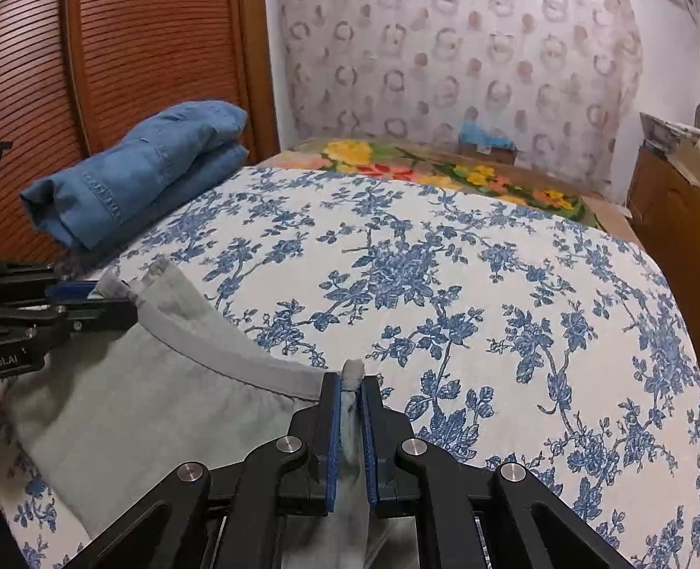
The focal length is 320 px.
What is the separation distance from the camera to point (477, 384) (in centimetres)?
15.3

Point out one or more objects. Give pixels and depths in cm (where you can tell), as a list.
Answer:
- slatted wooden door [139,49]
- pant legs [150,411]: 13.3 cm

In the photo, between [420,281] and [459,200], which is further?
[459,200]

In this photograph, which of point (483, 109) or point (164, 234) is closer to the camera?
point (164, 234)

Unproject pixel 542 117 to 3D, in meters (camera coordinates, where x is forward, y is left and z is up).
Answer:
(1.455, -1.131, 1.001)

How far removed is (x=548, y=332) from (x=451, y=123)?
193.6cm

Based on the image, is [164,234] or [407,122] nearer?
[164,234]

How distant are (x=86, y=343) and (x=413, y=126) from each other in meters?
2.067

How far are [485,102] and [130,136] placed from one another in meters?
1.887

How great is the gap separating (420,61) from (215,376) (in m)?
2.042

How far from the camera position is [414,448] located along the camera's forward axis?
74 mm

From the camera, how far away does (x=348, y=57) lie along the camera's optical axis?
1684 millimetres

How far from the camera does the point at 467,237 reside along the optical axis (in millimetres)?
258

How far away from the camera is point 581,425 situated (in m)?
0.125

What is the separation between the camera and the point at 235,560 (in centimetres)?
3.7

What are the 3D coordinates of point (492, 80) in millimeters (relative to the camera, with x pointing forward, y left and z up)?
(1470, -832, 1206)

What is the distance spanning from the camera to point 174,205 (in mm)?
335

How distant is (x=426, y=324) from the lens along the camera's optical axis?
188 mm
